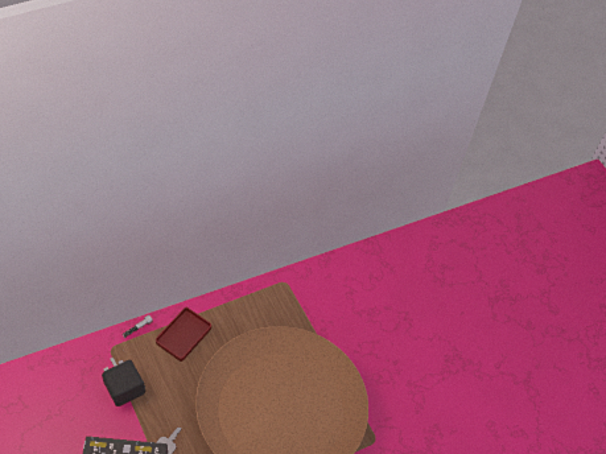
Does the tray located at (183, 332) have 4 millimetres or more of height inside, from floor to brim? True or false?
True
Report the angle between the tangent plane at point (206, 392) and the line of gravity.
About 47°
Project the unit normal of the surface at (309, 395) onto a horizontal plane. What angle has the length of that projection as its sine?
About 0°
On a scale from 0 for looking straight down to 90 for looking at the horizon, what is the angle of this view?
About 36°
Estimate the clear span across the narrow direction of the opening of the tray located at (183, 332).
About 46 millimetres
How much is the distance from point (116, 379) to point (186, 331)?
About 131 millimetres
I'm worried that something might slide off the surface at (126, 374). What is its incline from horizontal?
About 1°
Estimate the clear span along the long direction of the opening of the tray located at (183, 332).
About 67 millimetres
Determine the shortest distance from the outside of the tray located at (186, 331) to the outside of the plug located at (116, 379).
About 50 millimetres
